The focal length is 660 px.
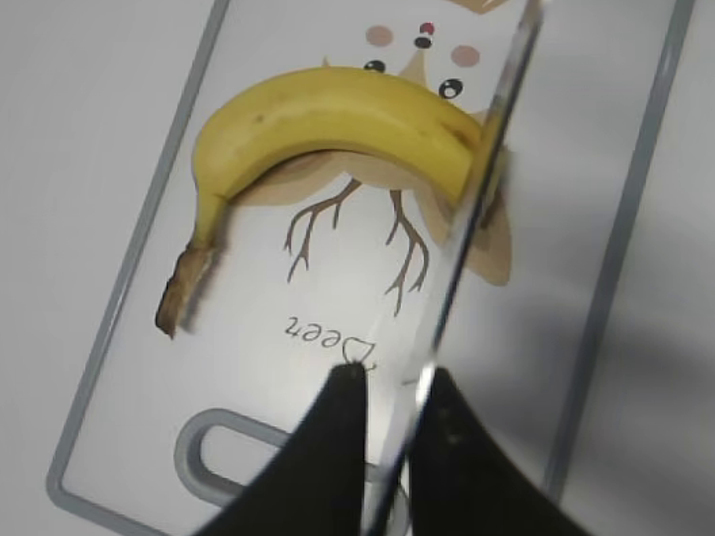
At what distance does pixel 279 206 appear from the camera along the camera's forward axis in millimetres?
318

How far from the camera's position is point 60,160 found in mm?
347

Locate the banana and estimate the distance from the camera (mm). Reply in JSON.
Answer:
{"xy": [331, 126], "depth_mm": 287}

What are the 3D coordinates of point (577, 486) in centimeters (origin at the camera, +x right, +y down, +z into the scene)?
(9.4, 9.3, 28.7)

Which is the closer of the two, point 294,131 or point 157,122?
point 294,131

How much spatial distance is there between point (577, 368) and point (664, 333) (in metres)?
0.039

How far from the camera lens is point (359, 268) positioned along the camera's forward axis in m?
0.308

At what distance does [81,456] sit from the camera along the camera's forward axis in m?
0.329

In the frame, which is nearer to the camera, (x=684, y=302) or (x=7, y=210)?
(x=684, y=302)

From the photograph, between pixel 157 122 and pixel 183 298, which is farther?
pixel 157 122

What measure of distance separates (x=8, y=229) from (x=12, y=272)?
0.075 feet

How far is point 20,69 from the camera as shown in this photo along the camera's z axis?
14.00 inches

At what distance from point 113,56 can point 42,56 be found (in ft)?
0.133

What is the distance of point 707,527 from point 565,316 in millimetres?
101

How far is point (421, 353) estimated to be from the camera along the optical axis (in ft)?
0.975

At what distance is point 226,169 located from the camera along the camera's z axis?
298 mm

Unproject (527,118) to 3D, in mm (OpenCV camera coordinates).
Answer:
(77, -68, 298)

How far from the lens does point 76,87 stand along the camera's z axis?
13.71 inches

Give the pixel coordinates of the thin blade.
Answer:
[489, 163]
